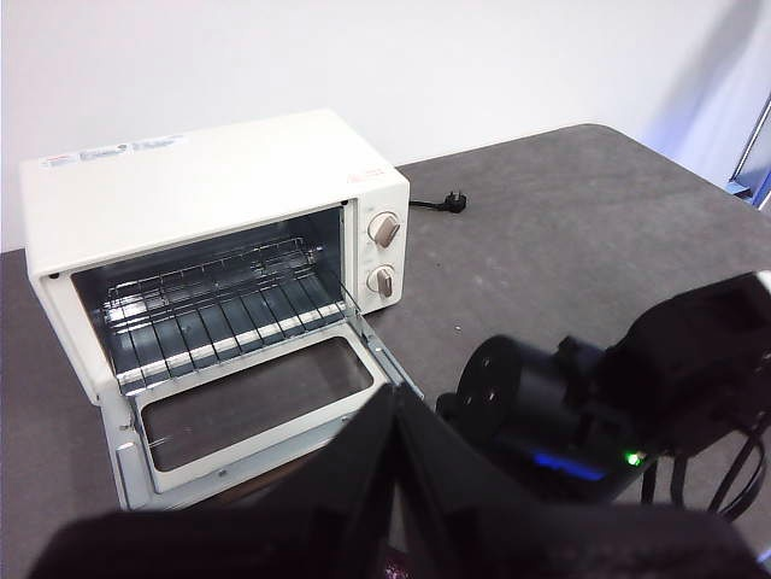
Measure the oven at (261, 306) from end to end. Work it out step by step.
Physical size ≈ 35.8 cm
Edges: (59, 339), (401, 284)
Size in the image = √((401 − 59)² + (339 − 284)²) = 346 px
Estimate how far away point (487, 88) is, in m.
1.031
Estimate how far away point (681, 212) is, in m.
0.941
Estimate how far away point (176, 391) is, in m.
0.567
